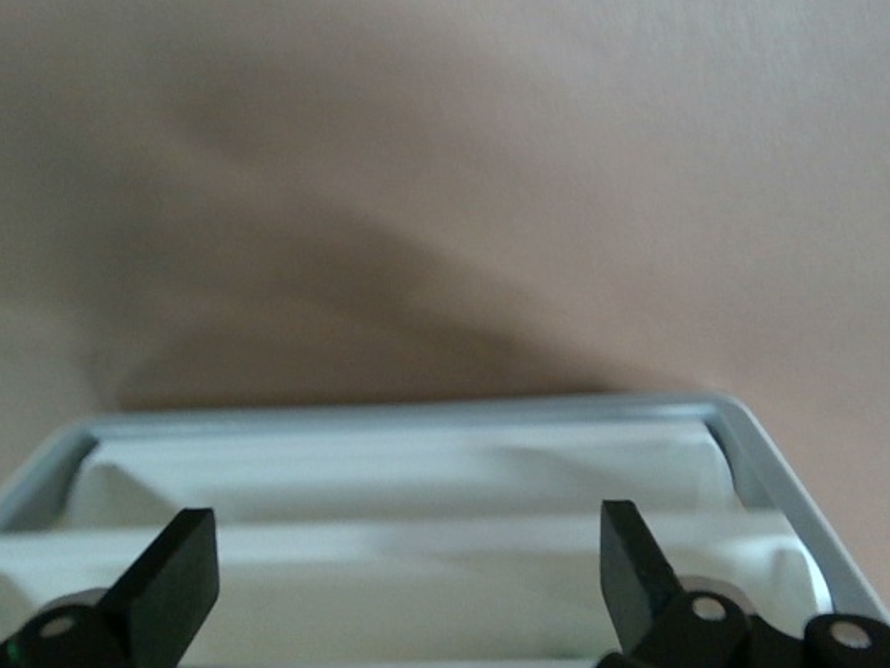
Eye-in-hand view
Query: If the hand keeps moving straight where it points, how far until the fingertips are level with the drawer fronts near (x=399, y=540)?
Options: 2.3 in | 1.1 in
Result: 1.1 in
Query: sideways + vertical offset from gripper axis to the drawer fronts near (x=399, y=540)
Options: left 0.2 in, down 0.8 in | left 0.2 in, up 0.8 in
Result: left 0.2 in, down 0.8 in
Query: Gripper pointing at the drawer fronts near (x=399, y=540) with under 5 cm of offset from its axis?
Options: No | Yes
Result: Yes
